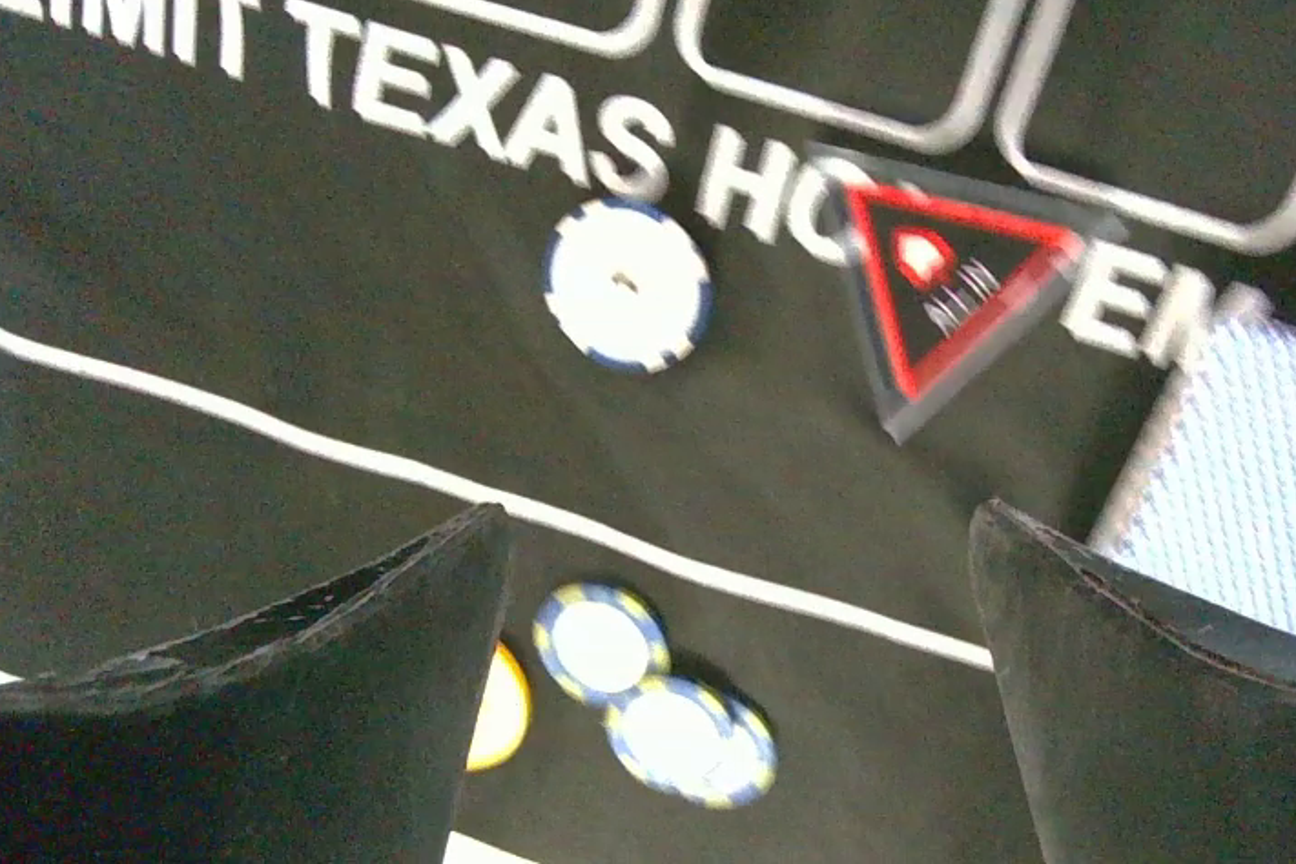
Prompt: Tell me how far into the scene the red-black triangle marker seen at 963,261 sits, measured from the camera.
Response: 18.3 cm.

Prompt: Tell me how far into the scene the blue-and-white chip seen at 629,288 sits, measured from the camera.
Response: 19.5 cm.

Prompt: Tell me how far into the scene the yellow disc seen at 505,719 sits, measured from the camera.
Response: 24.6 cm.

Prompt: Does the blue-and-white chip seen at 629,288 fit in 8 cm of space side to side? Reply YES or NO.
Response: YES

